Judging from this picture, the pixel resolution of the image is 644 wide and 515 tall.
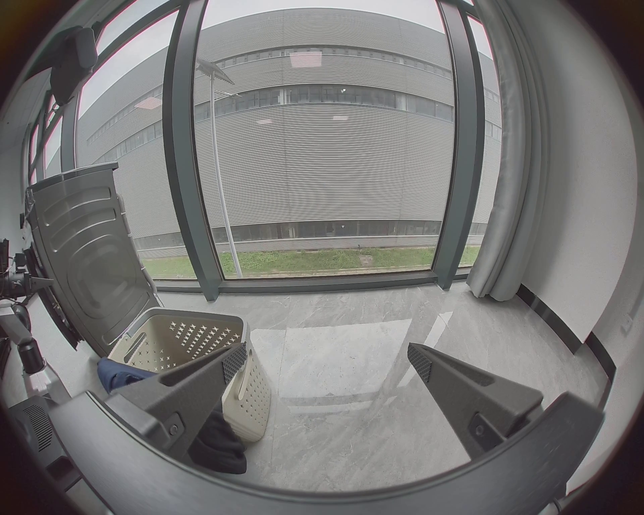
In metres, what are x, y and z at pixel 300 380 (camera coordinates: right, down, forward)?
(-0.081, 0.457, 0.562)

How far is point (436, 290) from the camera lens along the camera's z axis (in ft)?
3.297

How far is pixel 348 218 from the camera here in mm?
941

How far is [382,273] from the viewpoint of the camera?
1117 mm

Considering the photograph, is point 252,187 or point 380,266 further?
point 380,266

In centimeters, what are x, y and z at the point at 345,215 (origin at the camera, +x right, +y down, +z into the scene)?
(12.7, -23.0, 93.1)

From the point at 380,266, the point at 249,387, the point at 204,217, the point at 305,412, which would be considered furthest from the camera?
the point at 380,266

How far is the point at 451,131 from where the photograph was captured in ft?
2.334

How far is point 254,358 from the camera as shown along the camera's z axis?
0.417 m

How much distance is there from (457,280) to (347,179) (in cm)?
105.6

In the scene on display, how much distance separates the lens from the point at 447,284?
98.5 cm

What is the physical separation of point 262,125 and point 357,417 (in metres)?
1.246

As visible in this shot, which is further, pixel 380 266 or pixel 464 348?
pixel 380 266

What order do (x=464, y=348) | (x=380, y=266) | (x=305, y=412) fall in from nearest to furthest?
(x=305, y=412) < (x=464, y=348) < (x=380, y=266)

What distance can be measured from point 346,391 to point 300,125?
44.71 inches

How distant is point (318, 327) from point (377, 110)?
110.3 cm

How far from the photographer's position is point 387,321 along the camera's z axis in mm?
815

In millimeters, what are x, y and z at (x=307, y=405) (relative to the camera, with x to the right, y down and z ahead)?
(-51, 500, 478)

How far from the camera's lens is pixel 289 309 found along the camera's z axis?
0.913m

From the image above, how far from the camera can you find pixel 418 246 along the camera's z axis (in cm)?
104.4

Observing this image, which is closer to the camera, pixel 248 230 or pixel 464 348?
pixel 464 348

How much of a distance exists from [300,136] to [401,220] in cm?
71.5

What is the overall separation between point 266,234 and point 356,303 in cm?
63.8
